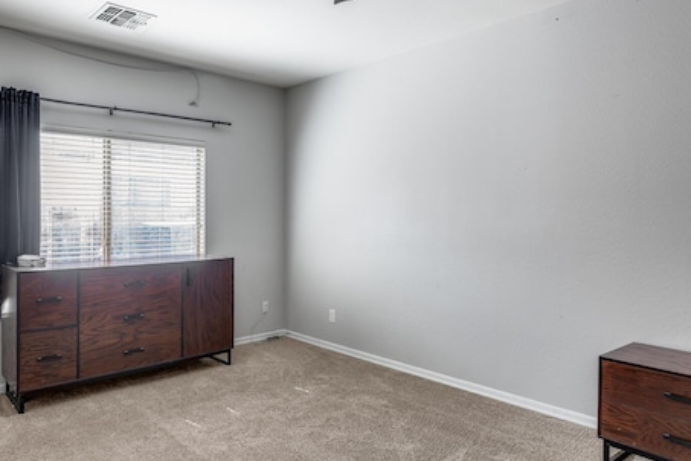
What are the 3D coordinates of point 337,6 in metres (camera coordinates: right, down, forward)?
(-0.05, -1.39, 3.03)

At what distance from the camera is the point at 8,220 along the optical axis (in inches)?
124

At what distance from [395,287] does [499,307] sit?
89 cm

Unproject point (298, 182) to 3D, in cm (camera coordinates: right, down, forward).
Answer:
(-49, -49, 495)

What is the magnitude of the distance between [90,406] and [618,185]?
11.5 ft

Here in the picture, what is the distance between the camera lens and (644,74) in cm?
289

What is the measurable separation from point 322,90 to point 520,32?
1.92 m

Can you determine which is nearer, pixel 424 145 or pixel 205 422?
pixel 205 422

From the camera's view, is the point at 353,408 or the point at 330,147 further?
the point at 330,147

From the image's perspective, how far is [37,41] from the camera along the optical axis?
335 centimetres

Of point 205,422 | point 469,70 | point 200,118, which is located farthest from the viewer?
point 200,118

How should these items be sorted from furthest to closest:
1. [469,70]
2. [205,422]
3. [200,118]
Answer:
[200,118]
[469,70]
[205,422]

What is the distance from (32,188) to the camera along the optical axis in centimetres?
324

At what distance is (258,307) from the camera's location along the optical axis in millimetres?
4880

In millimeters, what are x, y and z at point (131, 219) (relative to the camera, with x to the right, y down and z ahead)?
(-1790, -96, 3940)

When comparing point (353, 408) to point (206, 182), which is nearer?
point (353, 408)

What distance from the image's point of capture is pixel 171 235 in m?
4.23

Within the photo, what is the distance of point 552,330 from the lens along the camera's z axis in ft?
10.7

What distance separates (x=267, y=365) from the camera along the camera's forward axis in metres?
4.05

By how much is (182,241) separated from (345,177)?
5.24 ft

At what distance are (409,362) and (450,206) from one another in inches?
50.7

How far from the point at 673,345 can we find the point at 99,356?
3450 mm

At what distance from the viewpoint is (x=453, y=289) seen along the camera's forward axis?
3.76 metres
